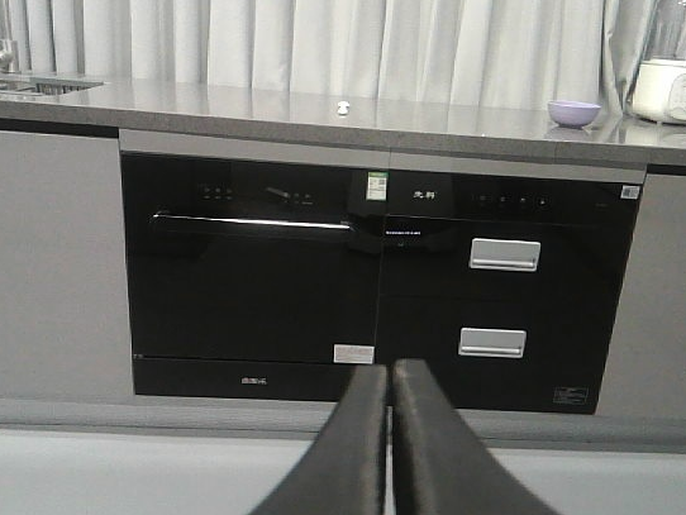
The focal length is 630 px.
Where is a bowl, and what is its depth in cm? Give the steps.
Pixel: (572, 114)
Endpoints: (549, 112), (595, 116)
Apparent span = sqrt((595 - 549)^2 + (116 - 112)^2) = 46 px
Real span: about 11.3 cm
Distance = focal length * real span / apparent span = 630 * 11.3 / 46 = 154.8 cm
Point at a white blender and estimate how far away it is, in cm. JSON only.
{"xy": [676, 89], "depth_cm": 178.6}
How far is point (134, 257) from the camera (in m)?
1.45
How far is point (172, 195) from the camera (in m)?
1.41
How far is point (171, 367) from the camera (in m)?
1.55
